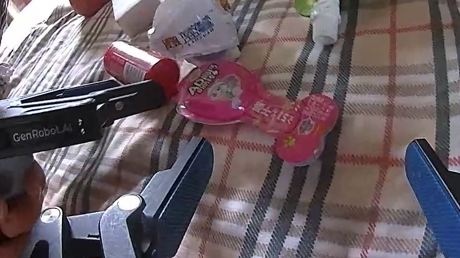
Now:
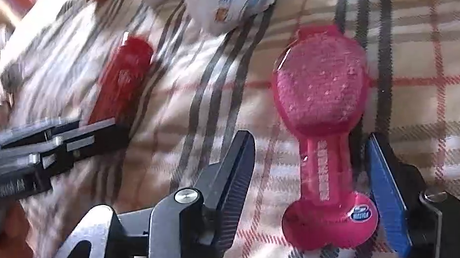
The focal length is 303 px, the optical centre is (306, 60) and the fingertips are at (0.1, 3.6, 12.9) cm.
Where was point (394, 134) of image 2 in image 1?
[328, 209]
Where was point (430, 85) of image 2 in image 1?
[373, 165]
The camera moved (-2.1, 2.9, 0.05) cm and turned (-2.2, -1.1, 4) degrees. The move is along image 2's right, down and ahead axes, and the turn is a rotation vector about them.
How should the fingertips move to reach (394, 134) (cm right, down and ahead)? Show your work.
In image 1: (328, 209)
Lens distortion: too large to triangulate
Depth ≈ 12.3 cm
Right of the camera ≈ 3.8 cm
Down from the camera ≈ 3.2 cm
From the fingertips = (right, down, depth) - fingertips = (3.8, 3.2, 12.3) - (0.1, 3.6, 12.9) = (3.7, -0.4, -0.6) cm
If I closed now, would that point be between the fingertips? maybe
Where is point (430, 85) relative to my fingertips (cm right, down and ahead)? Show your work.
In image 1: (373, 165)
Lens distortion: small
Without the rotation = (373, 165) rotated by (2.2, 1.1, -4) degrees = (385, 148)
Disparity in y = 148 - 85 = 63 px
Pixels from centre = 148 - 60 = 88 px
Depth = (focal length × move down - pixels from centre × move ahead) / disparity = (303 × 2.9 - 88 × 0.05) / 63 = (878.7 - 4.4) / 63 = 874.3 / 63 = 13.9 cm
Right of the camera ≈ 6.1 cm
Down from the camera ≈ 1.2 cm
From the fingertips = (right, down, depth) - fingertips = (6.1, 1.2, 13.9) - (0.1, 3.6, 12.9) = (6.0, -2.4, 1.0) cm
If I closed now, would that point be between the fingertips? no
